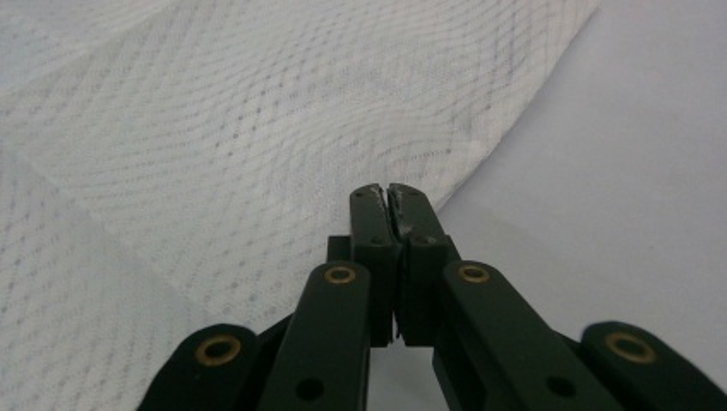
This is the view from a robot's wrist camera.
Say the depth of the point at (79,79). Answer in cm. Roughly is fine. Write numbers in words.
Seventeen centimetres
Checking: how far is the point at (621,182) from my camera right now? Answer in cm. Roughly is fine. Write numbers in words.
Thirteen centimetres
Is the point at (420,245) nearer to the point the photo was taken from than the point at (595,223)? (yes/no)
Yes
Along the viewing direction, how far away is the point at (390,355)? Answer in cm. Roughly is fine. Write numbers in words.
Eleven centimetres
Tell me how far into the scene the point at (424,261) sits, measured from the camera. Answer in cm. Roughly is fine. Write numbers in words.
Seven centimetres
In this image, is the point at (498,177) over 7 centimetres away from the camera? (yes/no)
Yes
